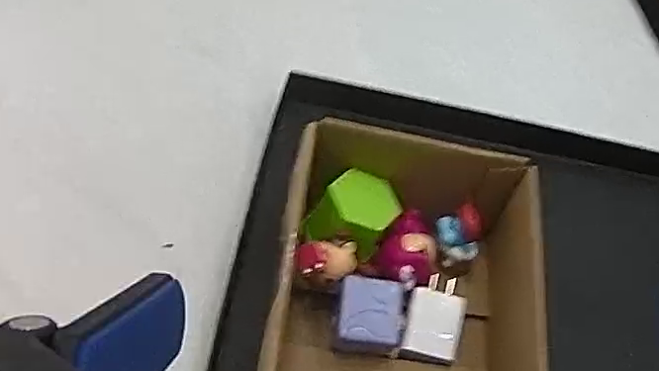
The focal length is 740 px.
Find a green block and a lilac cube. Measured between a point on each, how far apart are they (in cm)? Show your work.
Green block: at (355, 200), depth ≈ 49.0 cm
Lilac cube: at (370, 314), depth ≈ 45.0 cm
Gap in the image plane ≈ 6.8 cm
Depth gap = 49.0 - 45.0 = 4.0 cm
Distance = √(gap in the image plane² + depth gap²) = √(6.8² + 4.0²) = 7.9 cm
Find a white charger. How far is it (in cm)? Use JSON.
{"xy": [435, 316], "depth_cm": 48.2}
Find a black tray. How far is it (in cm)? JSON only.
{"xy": [633, 234], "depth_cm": 61.1}
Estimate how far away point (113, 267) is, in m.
0.471
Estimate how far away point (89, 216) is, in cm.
49.4
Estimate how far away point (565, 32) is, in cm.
79.0
